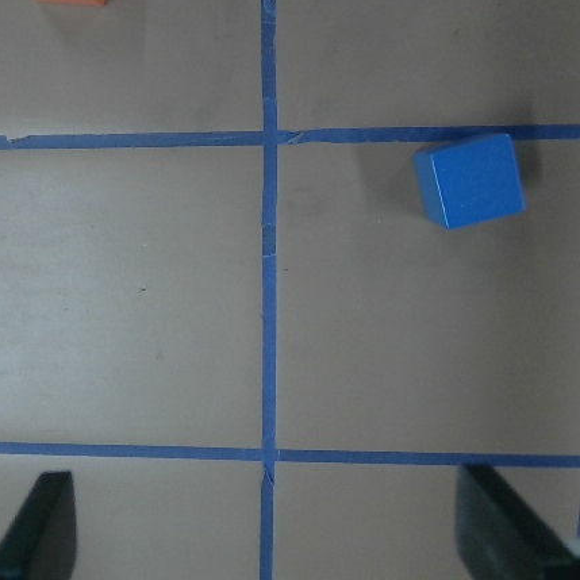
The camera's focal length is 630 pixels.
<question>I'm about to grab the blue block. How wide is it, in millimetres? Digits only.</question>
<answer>60</answer>
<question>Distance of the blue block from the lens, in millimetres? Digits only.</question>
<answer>387</answer>
